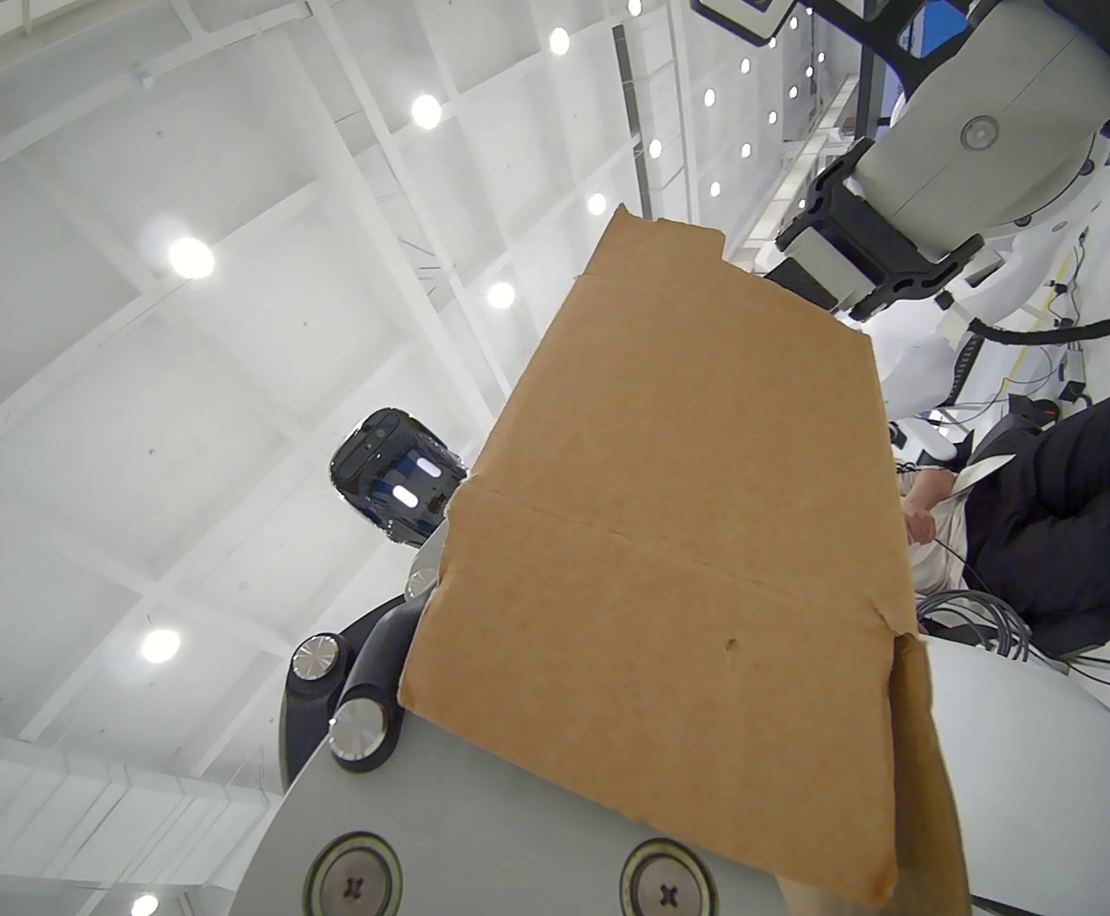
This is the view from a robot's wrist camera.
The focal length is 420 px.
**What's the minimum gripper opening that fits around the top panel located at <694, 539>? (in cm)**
7.9

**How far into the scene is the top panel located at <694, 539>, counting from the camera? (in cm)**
7.1

